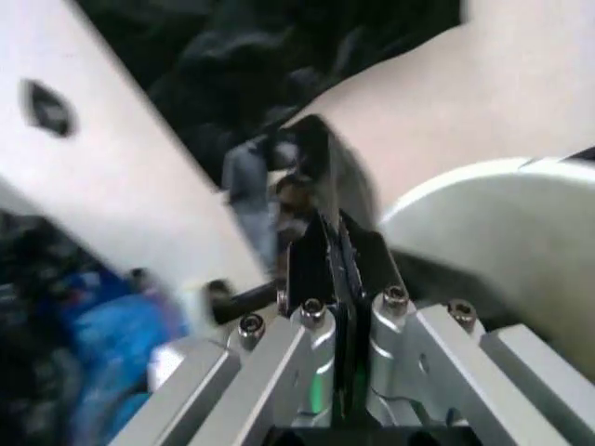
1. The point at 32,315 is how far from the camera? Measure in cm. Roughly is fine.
Its depth is about 52 centimeters.
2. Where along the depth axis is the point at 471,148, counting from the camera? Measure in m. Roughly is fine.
0.43 meters from the camera.
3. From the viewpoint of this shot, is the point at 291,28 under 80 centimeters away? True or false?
True.
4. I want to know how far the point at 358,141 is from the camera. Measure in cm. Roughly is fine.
Approximately 44 centimeters.
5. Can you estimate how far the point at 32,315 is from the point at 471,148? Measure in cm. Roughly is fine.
Straight line: 75 centimeters.
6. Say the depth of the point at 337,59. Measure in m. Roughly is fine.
The point at 337,59 sits about 0.34 meters away.
